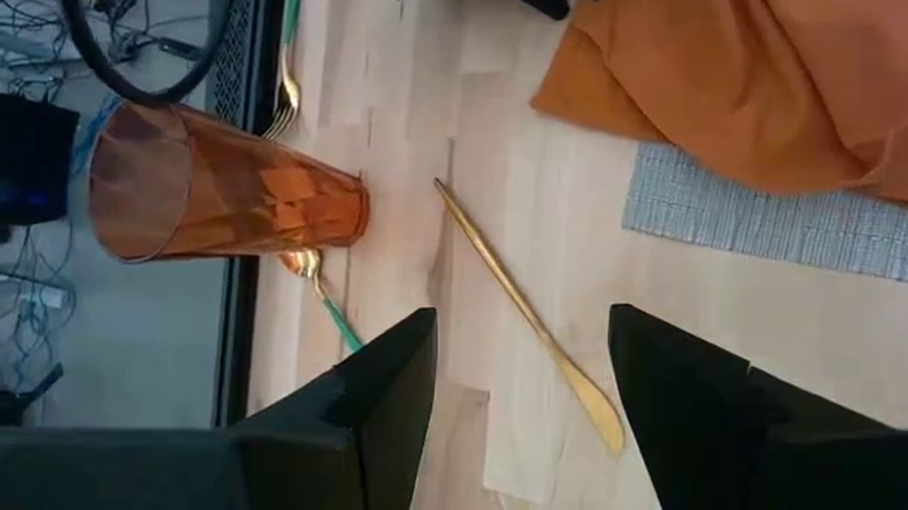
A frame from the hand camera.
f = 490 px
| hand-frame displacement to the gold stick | right 0.060 meters; down 0.140 meters; forward 0.153 meters |
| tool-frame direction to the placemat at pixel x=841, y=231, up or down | down |
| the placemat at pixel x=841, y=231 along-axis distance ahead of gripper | 0.145 meters |
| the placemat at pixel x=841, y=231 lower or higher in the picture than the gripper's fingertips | higher |
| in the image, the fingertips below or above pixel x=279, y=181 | below |
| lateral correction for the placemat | right |
